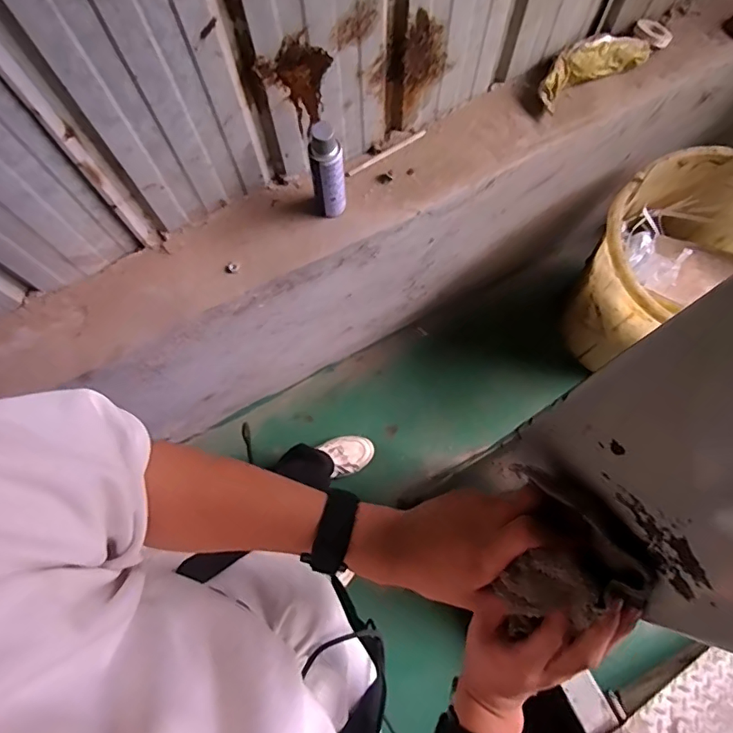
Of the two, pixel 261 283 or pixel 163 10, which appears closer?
pixel 163 10

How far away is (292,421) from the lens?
146.7cm

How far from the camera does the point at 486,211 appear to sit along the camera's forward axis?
3.391ft

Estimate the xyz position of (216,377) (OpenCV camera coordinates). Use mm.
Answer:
(-326, 23, 1105)

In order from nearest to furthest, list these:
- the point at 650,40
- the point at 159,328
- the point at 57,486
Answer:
1. the point at 57,486
2. the point at 159,328
3. the point at 650,40

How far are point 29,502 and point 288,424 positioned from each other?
1215 mm

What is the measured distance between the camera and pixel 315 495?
37.6 centimetres

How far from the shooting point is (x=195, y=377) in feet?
3.473

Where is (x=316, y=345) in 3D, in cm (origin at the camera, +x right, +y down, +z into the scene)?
(-12.3, -5.2, 125.6)

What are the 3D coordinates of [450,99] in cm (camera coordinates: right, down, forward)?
(14.9, -47.5, 90.7)

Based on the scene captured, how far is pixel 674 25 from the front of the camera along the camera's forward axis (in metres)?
0.976

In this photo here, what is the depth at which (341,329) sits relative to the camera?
4.065 feet

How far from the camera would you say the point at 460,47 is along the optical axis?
0.808 meters

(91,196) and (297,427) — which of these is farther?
(297,427)

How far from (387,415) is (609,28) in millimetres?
1020

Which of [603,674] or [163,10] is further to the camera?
[603,674]

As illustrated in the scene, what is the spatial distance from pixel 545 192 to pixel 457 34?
1.369ft

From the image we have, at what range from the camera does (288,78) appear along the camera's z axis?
0.711 m

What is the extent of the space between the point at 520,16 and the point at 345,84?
1.044ft

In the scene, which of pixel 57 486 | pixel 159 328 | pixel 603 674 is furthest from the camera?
pixel 603 674

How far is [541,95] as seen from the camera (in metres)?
0.923

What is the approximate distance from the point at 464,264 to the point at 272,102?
647 mm

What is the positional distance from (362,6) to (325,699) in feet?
2.574
